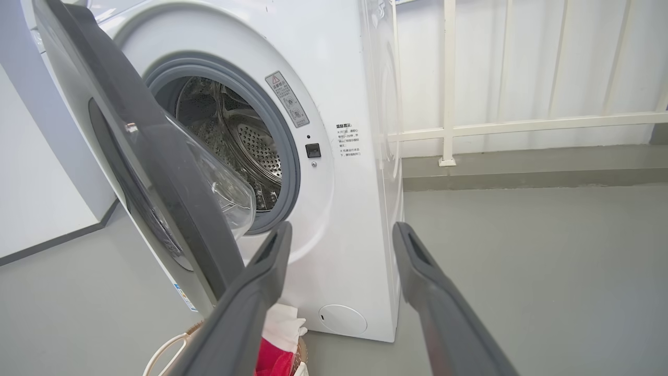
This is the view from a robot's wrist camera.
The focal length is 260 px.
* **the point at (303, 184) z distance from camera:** 41 centimeters
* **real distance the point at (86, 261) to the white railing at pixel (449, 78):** 171 centimeters
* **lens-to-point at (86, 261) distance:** 111 centimeters
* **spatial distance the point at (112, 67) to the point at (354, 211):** 31 centimeters
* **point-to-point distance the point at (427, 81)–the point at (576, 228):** 69 centimeters
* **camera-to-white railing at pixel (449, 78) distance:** 93 centimeters
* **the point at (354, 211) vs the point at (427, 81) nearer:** the point at (354, 211)
